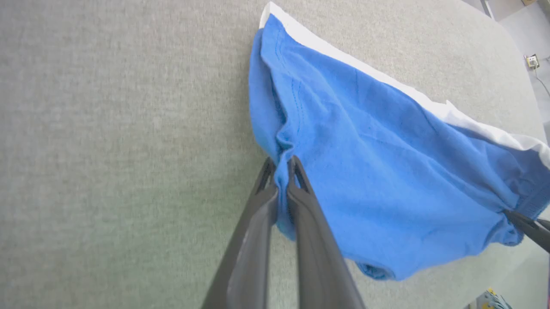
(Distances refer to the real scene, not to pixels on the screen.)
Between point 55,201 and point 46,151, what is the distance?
0.026 meters

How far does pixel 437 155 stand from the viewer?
0.678 feet

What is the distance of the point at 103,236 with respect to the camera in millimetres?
109

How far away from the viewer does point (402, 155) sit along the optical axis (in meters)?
0.184

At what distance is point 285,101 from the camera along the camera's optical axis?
13.5cm

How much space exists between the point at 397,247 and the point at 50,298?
9.01 inches

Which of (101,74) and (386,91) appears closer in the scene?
(101,74)

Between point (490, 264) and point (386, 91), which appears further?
point (490, 264)

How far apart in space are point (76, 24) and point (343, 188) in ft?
0.649

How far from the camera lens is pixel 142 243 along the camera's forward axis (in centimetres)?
11.5

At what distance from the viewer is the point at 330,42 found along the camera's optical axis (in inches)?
7.38

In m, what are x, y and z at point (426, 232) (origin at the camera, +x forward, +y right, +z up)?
(0.190, 0.143, -0.081)

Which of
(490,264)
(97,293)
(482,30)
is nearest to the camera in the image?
(97,293)

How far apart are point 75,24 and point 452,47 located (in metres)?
0.404

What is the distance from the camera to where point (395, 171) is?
0.180m

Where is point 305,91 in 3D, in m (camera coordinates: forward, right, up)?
(0.146, 0.022, 0.039)

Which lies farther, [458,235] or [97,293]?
[458,235]

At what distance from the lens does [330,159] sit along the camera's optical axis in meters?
0.146

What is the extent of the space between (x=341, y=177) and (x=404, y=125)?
9.9 centimetres

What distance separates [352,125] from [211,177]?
0.108 m

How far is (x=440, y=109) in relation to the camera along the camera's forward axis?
227 millimetres

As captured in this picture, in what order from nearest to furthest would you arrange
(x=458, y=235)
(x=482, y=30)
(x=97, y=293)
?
(x=97, y=293) < (x=458, y=235) < (x=482, y=30)

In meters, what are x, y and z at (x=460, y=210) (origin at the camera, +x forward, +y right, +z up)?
(0.201, 0.187, -0.064)
